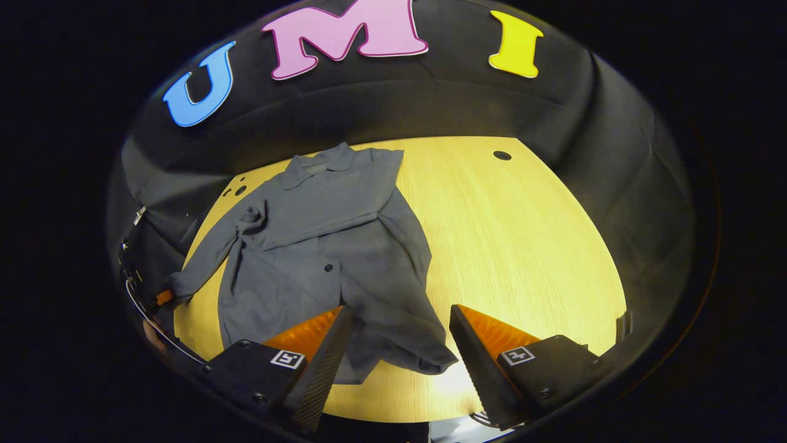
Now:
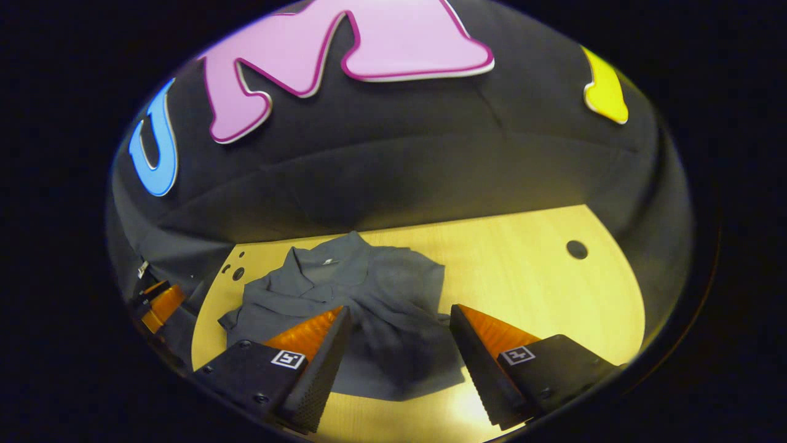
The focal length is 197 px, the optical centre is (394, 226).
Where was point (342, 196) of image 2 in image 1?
[341, 115]
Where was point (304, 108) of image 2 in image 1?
[334, 65]
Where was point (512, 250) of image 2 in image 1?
[449, 152]
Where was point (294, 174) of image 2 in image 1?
[317, 99]
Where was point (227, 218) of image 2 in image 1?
[247, 139]
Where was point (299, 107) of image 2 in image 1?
[331, 64]
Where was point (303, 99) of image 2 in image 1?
[335, 61]
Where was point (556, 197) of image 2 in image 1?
[486, 127]
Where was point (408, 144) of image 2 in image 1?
[383, 85]
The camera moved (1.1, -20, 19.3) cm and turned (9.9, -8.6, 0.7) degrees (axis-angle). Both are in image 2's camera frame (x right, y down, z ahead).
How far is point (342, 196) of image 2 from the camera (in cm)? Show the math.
In image 1: (341, 115)
Lens distortion: too large to triangulate
Depth ≈ 31.2 cm
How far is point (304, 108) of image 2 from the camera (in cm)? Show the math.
In image 1: (334, 65)
Lens distortion: too large to triangulate
Depth ≈ 16.4 cm
